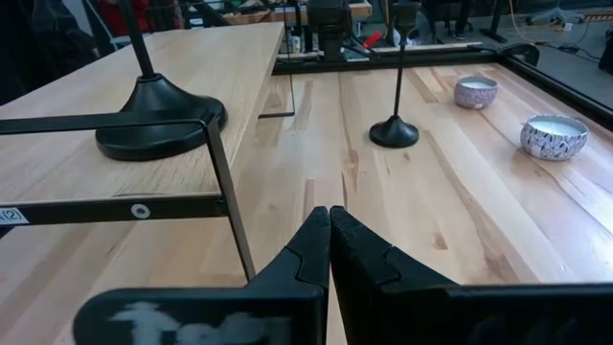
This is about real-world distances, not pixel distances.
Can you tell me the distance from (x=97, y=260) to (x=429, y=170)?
1.189 feet

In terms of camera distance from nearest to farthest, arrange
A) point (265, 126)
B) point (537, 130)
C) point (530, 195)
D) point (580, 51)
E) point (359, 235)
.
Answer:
point (359, 235)
point (530, 195)
point (537, 130)
point (265, 126)
point (580, 51)

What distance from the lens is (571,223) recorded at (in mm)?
286

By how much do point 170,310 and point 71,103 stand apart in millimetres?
259

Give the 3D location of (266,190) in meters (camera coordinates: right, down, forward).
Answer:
(-0.044, 0.022, 0.364)

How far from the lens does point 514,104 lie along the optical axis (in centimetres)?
49.9

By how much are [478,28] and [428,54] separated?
177.09 inches

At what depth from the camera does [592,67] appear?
2.86 metres

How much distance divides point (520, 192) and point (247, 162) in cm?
31.9

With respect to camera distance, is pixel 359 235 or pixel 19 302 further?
pixel 19 302

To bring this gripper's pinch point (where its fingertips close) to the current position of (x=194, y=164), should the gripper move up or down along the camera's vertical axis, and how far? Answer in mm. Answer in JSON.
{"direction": "up", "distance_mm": 22}

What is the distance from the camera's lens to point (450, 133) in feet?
1.44

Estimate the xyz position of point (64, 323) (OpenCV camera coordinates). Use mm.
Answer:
(-185, 117, 238)

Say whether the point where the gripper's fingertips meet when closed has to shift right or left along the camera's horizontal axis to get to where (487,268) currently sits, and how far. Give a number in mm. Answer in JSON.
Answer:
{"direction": "right", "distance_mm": 139}

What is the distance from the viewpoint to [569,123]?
37.2 centimetres

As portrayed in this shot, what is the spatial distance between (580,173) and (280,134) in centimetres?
37.2

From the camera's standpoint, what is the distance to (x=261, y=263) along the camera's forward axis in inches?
10.91

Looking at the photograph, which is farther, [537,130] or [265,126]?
[265,126]

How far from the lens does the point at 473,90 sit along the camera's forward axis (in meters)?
0.48

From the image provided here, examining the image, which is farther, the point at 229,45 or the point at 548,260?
the point at 229,45

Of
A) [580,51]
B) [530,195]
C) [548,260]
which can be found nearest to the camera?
[548,260]

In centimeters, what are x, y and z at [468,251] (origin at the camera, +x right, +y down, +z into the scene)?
(14.3, 7.0, 27.0)

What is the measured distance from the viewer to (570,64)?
2952mm

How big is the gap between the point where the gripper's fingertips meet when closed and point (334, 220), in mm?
18

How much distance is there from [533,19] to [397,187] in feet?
17.80

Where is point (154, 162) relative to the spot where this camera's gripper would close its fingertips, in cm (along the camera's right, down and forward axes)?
(-8.1, -2.3, 3.7)

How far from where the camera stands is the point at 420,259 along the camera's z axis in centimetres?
26.7
